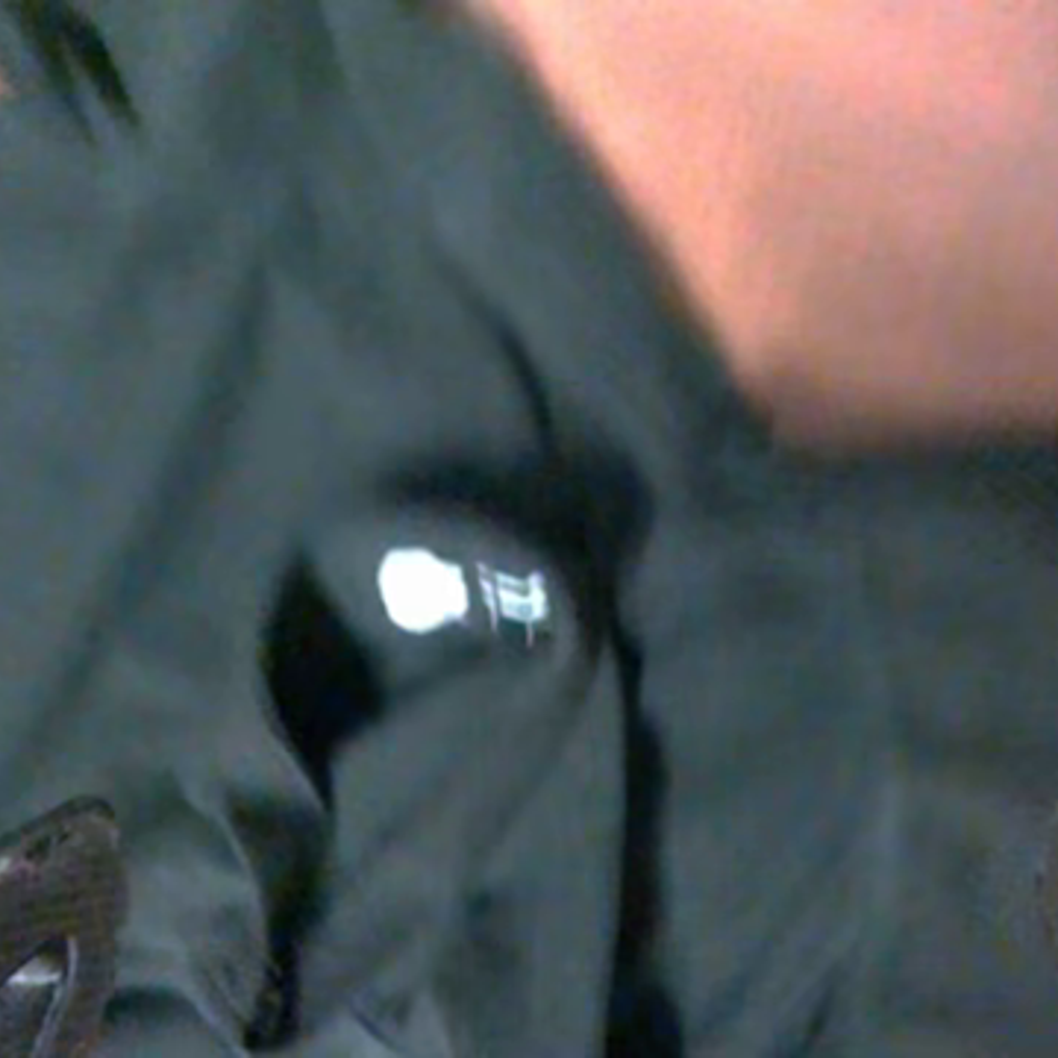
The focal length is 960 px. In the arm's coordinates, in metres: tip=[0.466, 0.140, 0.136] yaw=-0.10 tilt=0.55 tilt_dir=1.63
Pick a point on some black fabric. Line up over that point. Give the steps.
Black fabric: at (236, 339)
Where the gripper would land: (634, 733)
Error right in the image ≈ -0.107 m
Error up in the image ≈ 0.103 m
Image right, in the arm's axes = (cos(yaw), sin(yaw)) = (cos(-0.10), sin(-0.10)) = (0.995, -0.100)
Image up, in the arm's axes = (-sin(yaw), cos(yaw)) = (0.100, 0.995)
Move = error right × image right + error up × image up = -0.107 × (0.995, -0.100) + 0.103 × (0.100, 0.995) = (-0.096, 0.113) m
Target = tip + move = (0.466, 0.140) + (-0.096, 0.113) = (0.370, 0.253) m
Distance to move = √((-0.096)² + 0.113²) = 0.148 m
Lined up before moving (within 0.02 m)? 0.148 ≥ 0.02, so no
